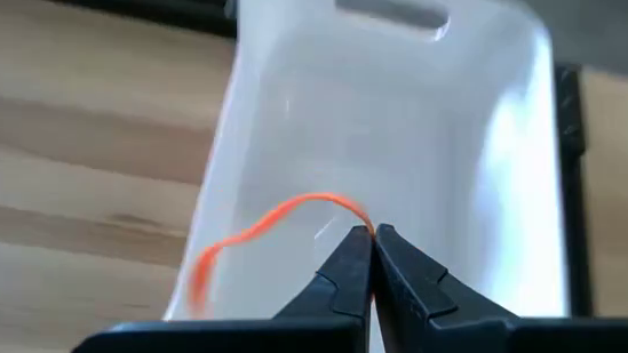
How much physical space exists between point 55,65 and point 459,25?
8.86 inches

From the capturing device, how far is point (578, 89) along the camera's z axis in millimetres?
228

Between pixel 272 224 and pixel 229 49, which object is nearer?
pixel 272 224

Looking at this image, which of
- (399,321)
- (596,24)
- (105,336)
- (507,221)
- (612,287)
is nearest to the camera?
(105,336)

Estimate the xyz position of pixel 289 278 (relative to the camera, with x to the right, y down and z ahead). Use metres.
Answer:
(-0.012, 0.053, 0.194)

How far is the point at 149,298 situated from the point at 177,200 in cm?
5.1

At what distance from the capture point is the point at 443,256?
0.199 meters

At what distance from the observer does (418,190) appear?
0.214 m

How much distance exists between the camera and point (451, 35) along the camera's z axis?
0.613 feet

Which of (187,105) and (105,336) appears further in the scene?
(187,105)

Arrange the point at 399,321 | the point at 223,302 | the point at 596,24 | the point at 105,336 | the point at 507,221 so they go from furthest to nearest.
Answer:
the point at 596,24 > the point at 223,302 > the point at 507,221 > the point at 399,321 > the point at 105,336

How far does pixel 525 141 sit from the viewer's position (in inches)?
6.51

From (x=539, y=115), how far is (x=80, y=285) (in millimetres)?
231

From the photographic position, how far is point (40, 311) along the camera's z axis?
18.2 cm

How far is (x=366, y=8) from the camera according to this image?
7.15 inches

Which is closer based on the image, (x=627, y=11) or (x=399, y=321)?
(x=399, y=321)

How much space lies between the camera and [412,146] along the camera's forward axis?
22.3cm

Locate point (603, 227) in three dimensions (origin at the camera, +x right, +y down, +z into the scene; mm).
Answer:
(187, 33, 224)

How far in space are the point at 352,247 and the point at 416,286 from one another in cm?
2.2

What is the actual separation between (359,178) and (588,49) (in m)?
1.682

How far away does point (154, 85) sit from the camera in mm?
224

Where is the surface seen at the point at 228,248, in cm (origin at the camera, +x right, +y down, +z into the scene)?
(-4.4, 3.8, 19.7)

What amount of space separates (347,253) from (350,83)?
0.543 feet
